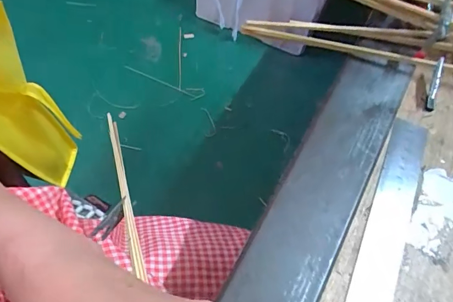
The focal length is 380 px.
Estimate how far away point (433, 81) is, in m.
0.33
